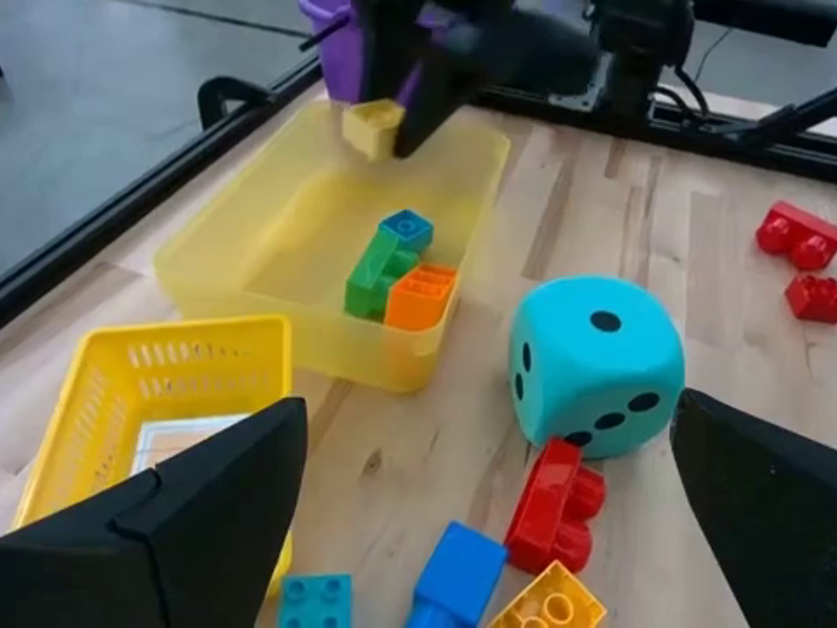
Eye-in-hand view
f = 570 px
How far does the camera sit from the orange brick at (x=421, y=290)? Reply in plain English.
The range from the camera to the orange brick at (x=421, y=290) is 34.9cm.
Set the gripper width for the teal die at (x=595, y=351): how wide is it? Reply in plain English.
The width of the teal die at (x=595, y=351) is 9.7cm.
